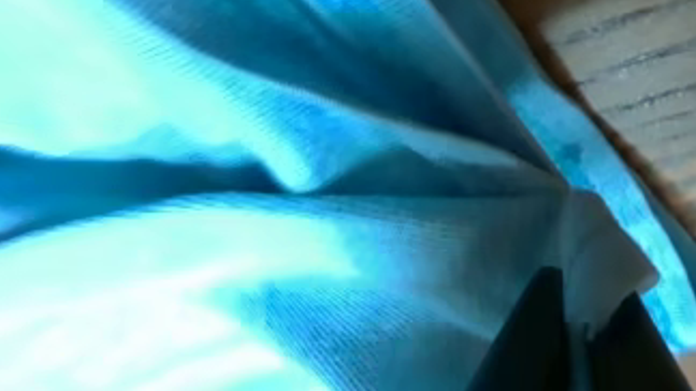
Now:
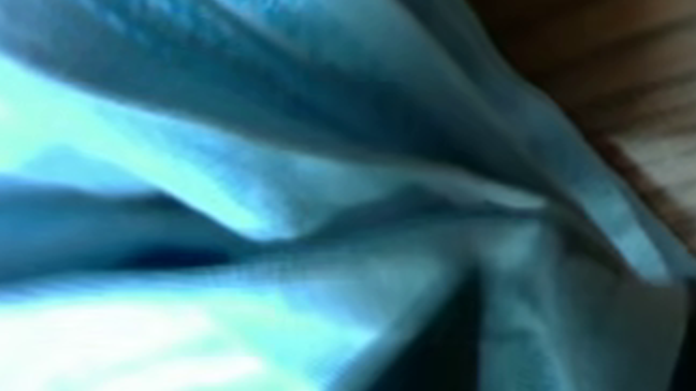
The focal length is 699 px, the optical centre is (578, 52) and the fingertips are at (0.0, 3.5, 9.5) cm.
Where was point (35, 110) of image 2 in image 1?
[166, 90]
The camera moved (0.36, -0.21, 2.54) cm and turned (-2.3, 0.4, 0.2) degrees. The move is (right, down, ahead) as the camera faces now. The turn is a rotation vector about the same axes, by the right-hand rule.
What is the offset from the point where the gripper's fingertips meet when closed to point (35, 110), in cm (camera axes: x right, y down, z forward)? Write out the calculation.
Same point in image 1: (166, 90)
Lens distortion: small
With the camera's turn undone = (166, 90) rotated by (2.3, -0.4, -0.2) degrees = (160, 63)
Shift in x = 160 - 35 = 125 px
Pixels from centre = 160 - 578 = -418 px
Depth = (focal length · move right - pixels from centre · move ahead) / shift = (699 · 0.36 - (-418) · 2.54) / 125 = (251.64 - (-1061.72)) / 125 = 1313.36 / 125 = 10.5 cm
Right of the camera = (x - centre x) · depth / focal length = (35 - 578) · 10.5 / 699 = -8.2 cm
Down from the camera = (y - centre y) · depth / focal length = (110 - 52) · 10.5 / 699 = 0.9 cm
Offset = (right, down, depth) - fingertips = (-8.2, 0.9, 10.5) - (0.0, 3.5, 9.5) = (-8.2, -2.6, 1.0) cm
Between the fingers? no
